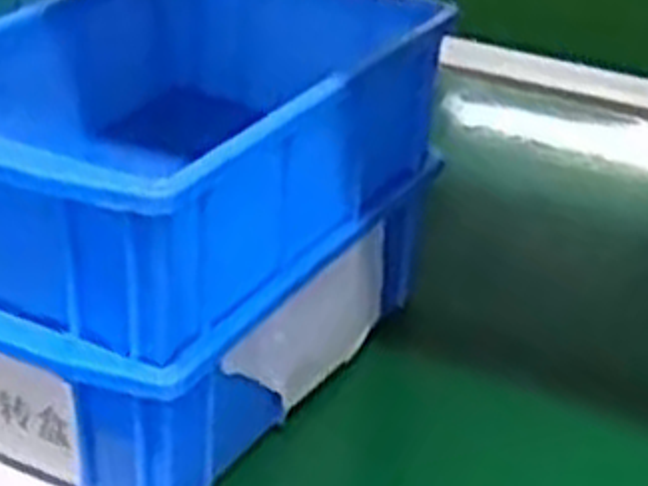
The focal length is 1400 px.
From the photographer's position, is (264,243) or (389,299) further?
(389,299)

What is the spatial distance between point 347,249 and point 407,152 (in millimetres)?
52

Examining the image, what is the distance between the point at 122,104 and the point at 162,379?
0.187m

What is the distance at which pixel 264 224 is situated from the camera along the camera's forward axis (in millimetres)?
453

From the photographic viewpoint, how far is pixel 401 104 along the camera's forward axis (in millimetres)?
517

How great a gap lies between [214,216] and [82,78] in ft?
0.505

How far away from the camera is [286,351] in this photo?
1.598 ft

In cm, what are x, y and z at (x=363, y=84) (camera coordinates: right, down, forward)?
(1.4, -5.5, 48.8)

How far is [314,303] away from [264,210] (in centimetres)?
5.8

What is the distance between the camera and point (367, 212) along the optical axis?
514 mm

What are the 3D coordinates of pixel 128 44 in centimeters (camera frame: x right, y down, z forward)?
(-8.0, -8.1, 57.0)

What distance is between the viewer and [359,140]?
49.8 cm

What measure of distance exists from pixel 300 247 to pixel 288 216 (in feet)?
0.060

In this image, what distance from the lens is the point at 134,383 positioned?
427 millimetres

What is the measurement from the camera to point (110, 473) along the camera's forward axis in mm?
446

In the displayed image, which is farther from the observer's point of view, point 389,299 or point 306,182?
point 389,299

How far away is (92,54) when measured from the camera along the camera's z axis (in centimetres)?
55.4

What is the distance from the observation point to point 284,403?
19.44 inches

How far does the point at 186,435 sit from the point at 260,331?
4.9 centimetres

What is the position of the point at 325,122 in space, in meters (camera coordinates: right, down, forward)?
(0.001, -0.041, 0.473)
